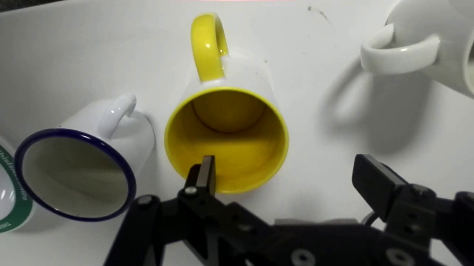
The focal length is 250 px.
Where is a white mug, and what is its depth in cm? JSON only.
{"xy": [79, 159], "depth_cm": 25.5}
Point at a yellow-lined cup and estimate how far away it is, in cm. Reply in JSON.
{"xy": [226, 125], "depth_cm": 25.9}
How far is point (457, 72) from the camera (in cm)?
13.8
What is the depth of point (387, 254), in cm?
6.9
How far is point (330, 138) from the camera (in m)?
0.274
